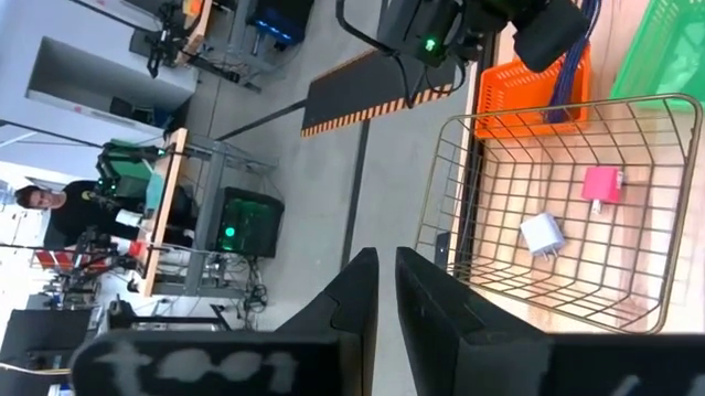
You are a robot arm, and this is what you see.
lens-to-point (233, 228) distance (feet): 9
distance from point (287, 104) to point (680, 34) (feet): 10
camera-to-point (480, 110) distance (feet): 2
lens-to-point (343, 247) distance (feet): 7
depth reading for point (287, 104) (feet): 11
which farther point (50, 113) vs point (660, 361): point (50, 113)
